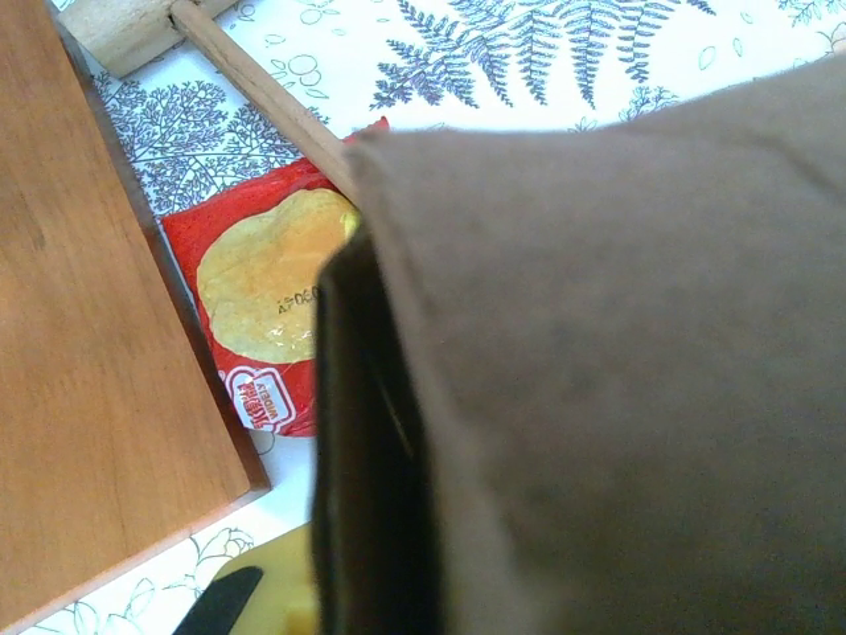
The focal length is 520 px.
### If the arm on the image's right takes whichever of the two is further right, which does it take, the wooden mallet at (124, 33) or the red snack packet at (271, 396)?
The red snack packet

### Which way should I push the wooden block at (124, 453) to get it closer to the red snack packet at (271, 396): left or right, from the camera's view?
Right

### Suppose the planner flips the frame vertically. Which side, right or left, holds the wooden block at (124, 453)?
Left

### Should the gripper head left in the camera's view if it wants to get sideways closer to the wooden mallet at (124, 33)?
Yes

